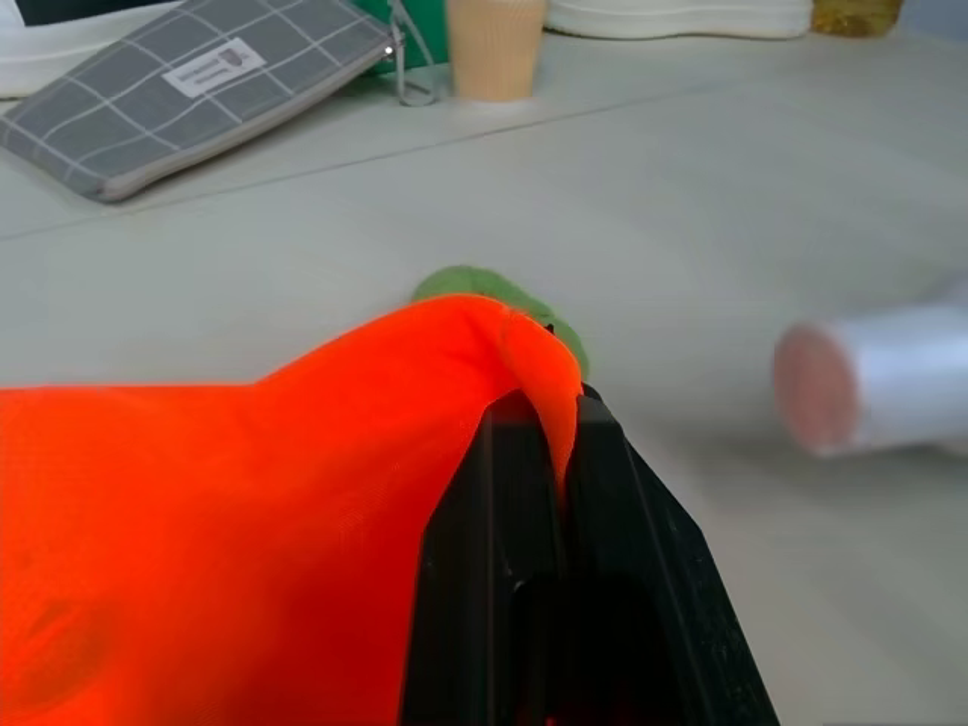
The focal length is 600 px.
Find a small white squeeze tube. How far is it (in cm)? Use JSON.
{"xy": [885, 380], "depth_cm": 11.5}
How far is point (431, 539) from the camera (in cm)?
6.4
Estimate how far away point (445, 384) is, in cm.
11.5
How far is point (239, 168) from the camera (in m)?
0.318
